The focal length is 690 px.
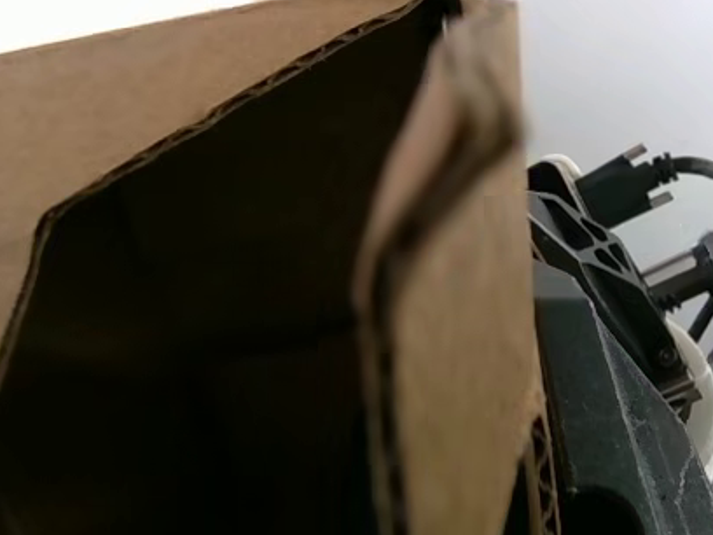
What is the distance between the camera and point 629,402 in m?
0.068

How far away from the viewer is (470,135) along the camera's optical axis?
0.213ft

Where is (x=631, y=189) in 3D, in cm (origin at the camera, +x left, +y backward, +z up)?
(-8.5, -20.5, 2.4)

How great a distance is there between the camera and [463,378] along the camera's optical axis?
61mm

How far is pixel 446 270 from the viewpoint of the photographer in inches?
2.44

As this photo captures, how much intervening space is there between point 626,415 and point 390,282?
0.028m

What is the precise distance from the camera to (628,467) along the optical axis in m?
0.060

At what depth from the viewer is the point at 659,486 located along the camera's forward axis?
6.2cm

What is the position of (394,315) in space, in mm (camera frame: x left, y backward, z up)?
(-3, -55, -4)

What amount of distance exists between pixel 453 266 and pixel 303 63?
2.5cm

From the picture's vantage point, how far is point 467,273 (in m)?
0.064

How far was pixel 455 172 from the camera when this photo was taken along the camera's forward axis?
63 mm

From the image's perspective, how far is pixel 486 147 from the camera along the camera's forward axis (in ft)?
0.217

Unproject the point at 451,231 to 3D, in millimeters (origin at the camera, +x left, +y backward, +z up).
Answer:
(-9, -63, 3)
